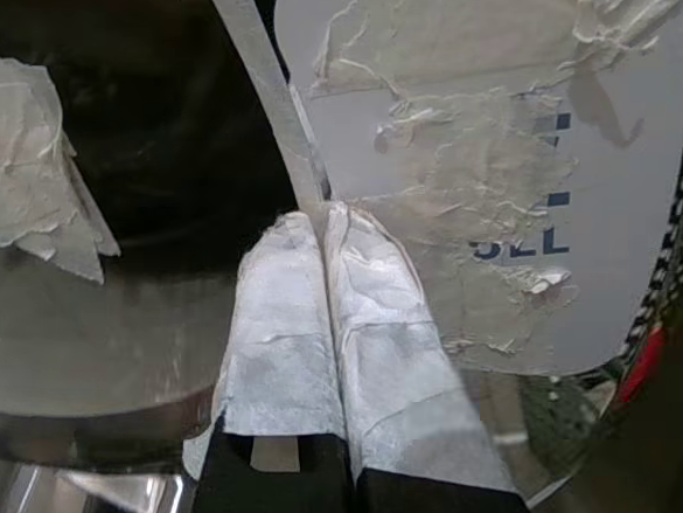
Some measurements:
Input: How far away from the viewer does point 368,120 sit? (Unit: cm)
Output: 17.6 centimetres
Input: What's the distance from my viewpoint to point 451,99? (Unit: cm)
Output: 17.0 centimetres
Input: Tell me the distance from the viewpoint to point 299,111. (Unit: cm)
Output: 17.5 centimetres
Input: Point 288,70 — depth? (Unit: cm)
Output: 17.1 centimetres
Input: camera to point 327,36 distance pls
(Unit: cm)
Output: 16.4 centimetres
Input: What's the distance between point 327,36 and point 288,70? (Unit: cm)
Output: 1.2 centimetres
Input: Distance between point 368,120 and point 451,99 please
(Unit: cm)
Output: 1.9 centimetres
